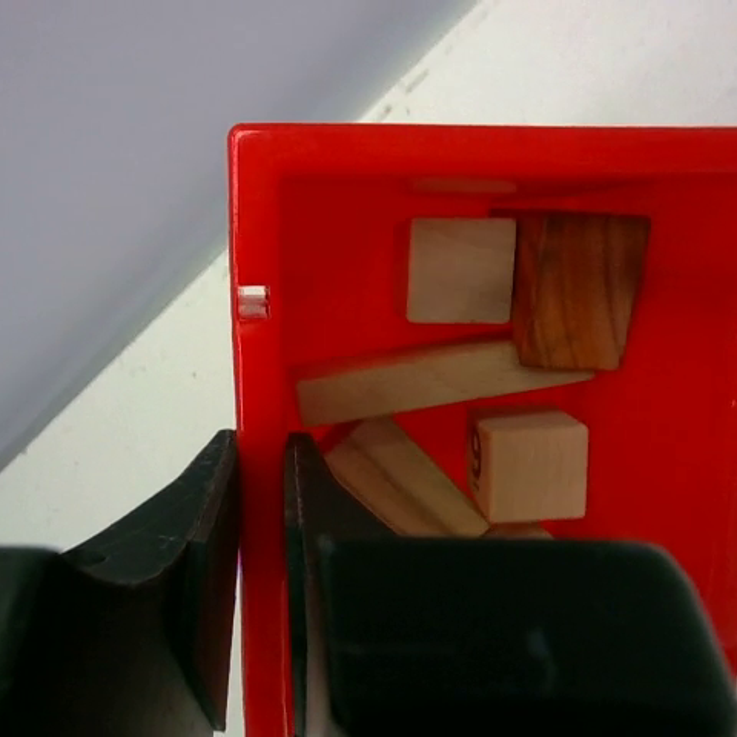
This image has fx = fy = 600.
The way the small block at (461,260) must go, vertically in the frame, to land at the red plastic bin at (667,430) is down.
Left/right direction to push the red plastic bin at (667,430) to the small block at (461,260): left.
